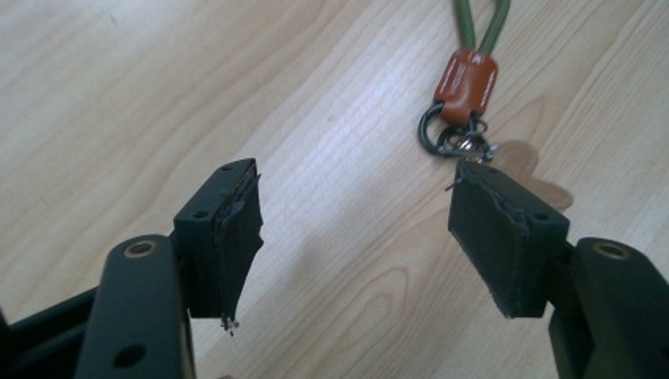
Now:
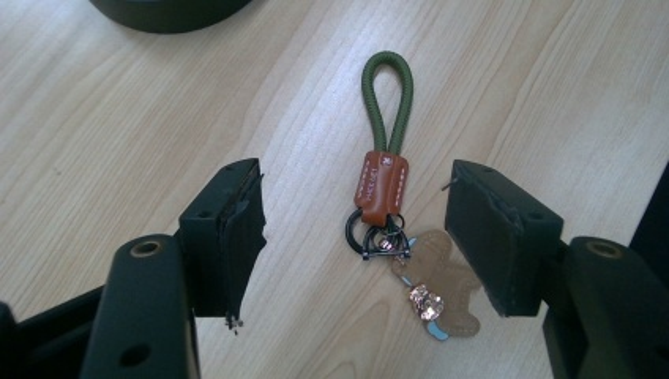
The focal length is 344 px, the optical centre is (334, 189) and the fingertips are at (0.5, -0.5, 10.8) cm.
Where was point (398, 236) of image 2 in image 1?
[478, 138]
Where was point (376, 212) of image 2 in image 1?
[460, 107]
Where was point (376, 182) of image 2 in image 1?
[463, 78]
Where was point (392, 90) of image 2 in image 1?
[484, 5]
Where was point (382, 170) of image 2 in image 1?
[470, 69]
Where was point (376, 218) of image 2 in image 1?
[458, 115]
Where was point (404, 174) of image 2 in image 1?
[493, 77]
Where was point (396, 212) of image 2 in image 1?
[481, 113]
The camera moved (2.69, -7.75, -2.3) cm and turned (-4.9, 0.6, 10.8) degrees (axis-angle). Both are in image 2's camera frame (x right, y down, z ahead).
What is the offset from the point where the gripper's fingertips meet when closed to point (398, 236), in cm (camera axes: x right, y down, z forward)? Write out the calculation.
Match in image 1: (478, 138)
Lens distortion: small
With the camera's turn undone = (478, 138) rotated by (4.9, -0.6, -10.8) degrees = (462, 82)
Shift in y = 82 - 236 = -154 px
Pixels from centre = 82 - 189 = -107 px
Depth = (focal length * move down - pixels from centre * move ahead) / shift = (344 * (-7.75) - (-107) * (-2.3)) / (-154) = (-2666 - 246.1) / (-154) = -2912.1 / (-154) = 18.9 cm
Right of the camera = (x - centre x) * depth / focal length = (398 - 334) * 18.9 / 344 = 3.5 cm
Down from the camera = (y - centre y) * depth / focal length = (236 - 189) * 18.9 / 344 = 2.6 cm
Offset = (right, down, depth) - fingertips = (3.5, 2.6, 18.9) - (0.5, -0.5, 10.8) = (3.0, 3.1, 8.1) cm
Would the fingertips close on that exact spot? no
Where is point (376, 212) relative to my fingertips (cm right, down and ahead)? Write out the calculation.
Match in image 1: (460, 107)
Lens distortion: small
With the camera's turn undone = (460, 107) rotated by (4.9, -0.6, -10.8) degrees = (439, 53)
Shift in y = 53 - 212 = -159 px
Pixels from centre = 53 - 189 = -136 px
Depth = (focal length * move down - pixels from centre * move ahead) / shift = (344 * (-7.75) - (-136) * (-2.3)) / (-159) = (-2666 - 312.8) / (-159) = -2978.8 / (-159) = 18.7 cm
Right of the camera = (x - centre x) * depth / focal length = (376 - 334) * 18.7 / 344 = 2.3 cm
Down from the camera = (y - centre y) * depth / focal length = (212 - 189) * 18.7 / 344 = 1.3 cm
Offset = (right, down, depth) - fingertips = (2.3, 1.3, 18.7) - (0.5, -0.5, 10.8) = (1.8, 1.8, 7.9) cm
Would the fingertips close on that exact spot? no
